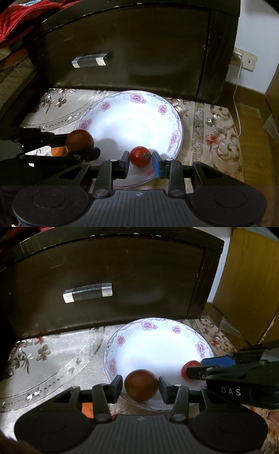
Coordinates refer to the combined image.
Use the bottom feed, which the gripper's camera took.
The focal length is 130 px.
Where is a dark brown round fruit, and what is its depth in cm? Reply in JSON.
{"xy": [141, 385], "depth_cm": 13.8}
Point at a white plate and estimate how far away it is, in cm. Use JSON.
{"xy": [157, 339], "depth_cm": 25.4}
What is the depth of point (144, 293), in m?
0.244
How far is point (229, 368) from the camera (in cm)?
10.1
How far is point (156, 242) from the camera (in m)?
0.166
